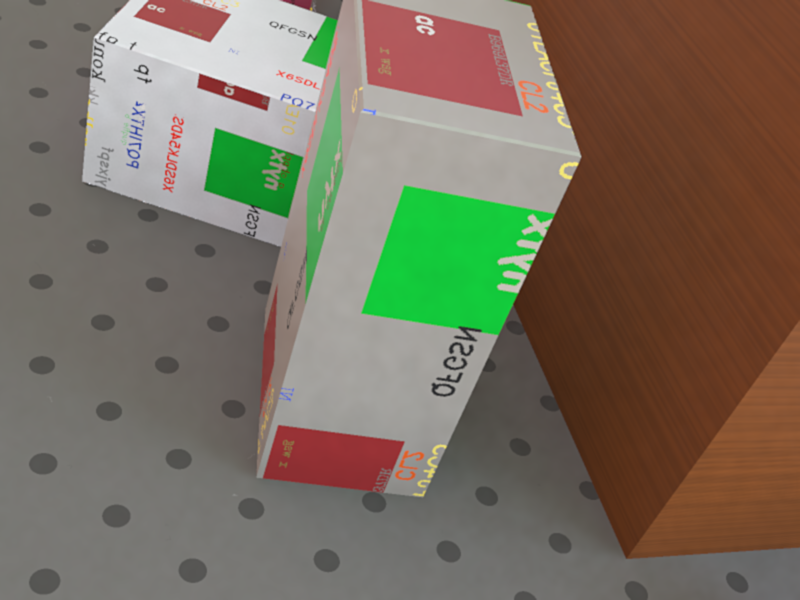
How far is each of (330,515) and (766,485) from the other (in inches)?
6.60

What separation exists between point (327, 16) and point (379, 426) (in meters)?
0.244

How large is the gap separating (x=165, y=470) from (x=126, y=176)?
6.45 inches

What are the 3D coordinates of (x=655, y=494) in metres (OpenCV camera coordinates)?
(0.098, 0.074, 0.390)

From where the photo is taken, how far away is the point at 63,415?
0.385m

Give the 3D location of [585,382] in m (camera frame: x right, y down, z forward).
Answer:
(0.080, 0.036, 0.441)

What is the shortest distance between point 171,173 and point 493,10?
0.190 metres

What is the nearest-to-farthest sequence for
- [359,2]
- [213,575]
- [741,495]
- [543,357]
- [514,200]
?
[514,200] → [359,2] → [213,575] → [741,495] → [543,357]

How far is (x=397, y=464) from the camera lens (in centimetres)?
38.6

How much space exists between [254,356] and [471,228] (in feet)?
0.510

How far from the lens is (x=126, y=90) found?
17.76 inches

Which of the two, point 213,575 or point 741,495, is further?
point 741,495

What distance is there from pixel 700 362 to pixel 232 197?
228mm

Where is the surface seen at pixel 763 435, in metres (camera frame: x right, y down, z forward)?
(0.130, 0.049, 0.365)

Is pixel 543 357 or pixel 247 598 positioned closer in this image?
pixel 247 598

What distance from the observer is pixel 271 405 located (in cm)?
37.6

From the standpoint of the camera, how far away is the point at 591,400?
1.429ft

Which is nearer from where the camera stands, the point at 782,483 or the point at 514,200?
the point at 514,200

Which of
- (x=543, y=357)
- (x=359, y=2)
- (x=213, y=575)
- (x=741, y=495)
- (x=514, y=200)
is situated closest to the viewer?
(x=514, y=200)

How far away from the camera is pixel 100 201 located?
1.578 ft

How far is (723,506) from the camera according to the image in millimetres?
395

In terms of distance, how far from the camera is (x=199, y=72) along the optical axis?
1.441ft

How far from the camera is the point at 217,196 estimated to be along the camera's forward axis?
47.9 centimetres
